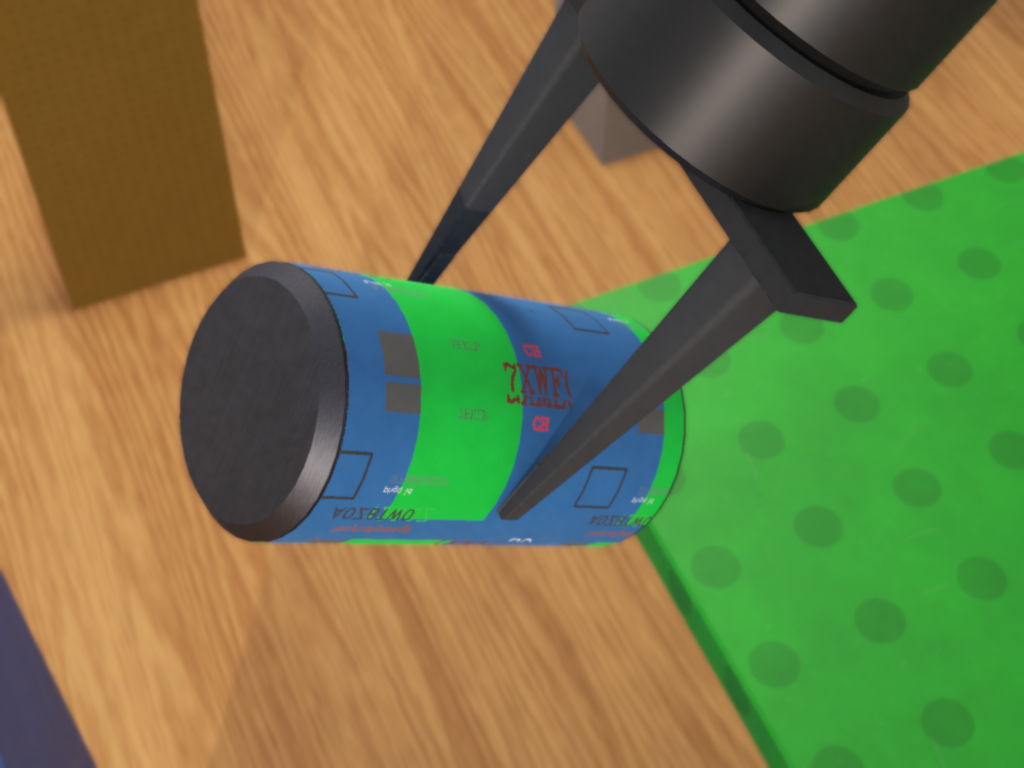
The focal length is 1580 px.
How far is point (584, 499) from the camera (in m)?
0.406
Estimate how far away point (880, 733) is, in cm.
73.9
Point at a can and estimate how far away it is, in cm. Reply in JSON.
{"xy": [409, 414], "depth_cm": 35.8}
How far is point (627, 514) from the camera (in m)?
0.421
